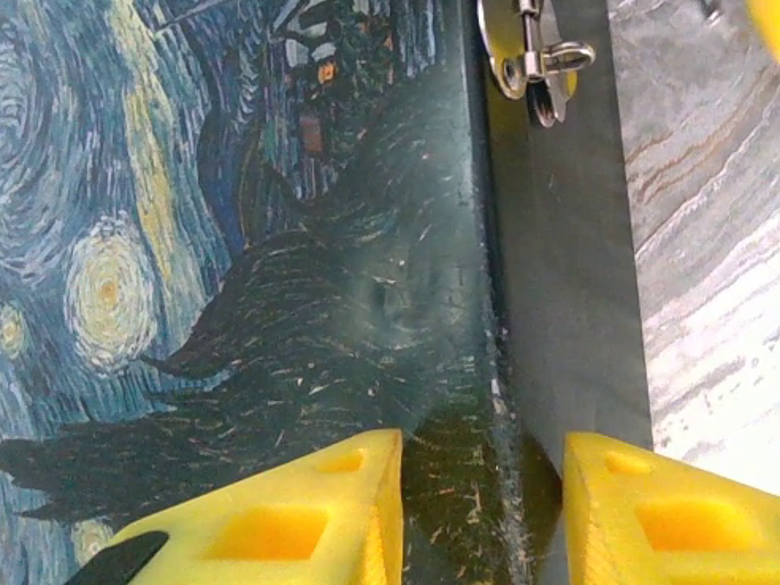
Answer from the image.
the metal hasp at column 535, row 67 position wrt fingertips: right: 0.008 m; up: 0.054 m; forward: 0.028 m
